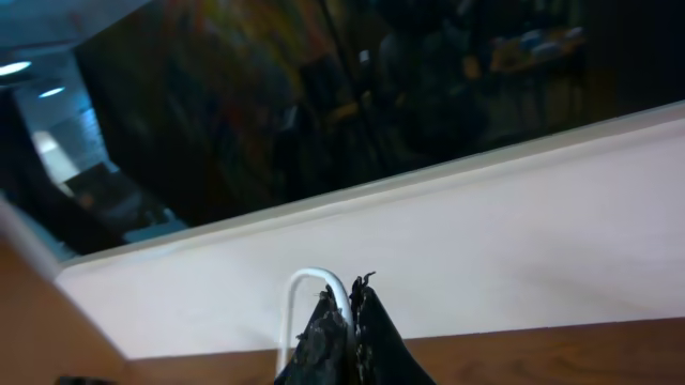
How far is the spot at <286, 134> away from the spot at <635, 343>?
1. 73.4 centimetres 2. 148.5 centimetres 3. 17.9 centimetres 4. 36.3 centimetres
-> 1
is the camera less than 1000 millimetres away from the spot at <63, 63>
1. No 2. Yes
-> 2
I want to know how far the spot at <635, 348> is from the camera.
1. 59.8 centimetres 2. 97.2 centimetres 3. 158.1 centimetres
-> 1
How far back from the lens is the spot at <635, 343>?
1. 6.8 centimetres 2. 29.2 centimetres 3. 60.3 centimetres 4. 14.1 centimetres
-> 3
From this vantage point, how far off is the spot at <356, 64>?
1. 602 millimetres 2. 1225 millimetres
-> 1
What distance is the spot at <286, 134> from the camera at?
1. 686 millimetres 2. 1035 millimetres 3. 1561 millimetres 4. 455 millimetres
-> 1
